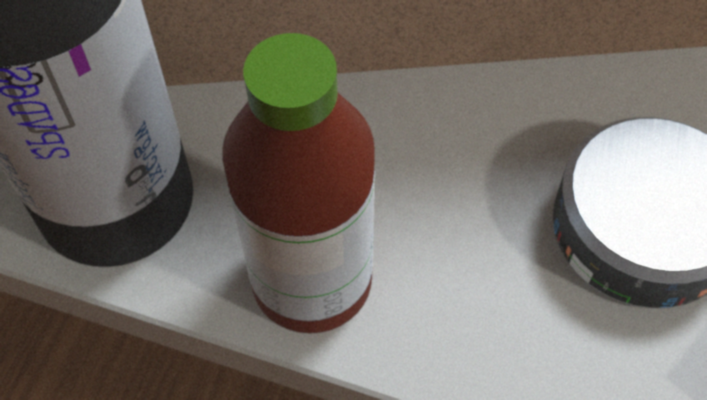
Query: What depth would a depth sensor at the camera report for the bottle at pixel x=302, y=187?
Result: 335 mm.
Query: Give me the range from the camera to the can at pixel x=637, y=212.
Result: 425 mm.
Query: Which of the surface at x=194, y=366 or the surface at x=368, y=37 is the shorter distance from the camera?
Result: The surface at x=368, y=37.
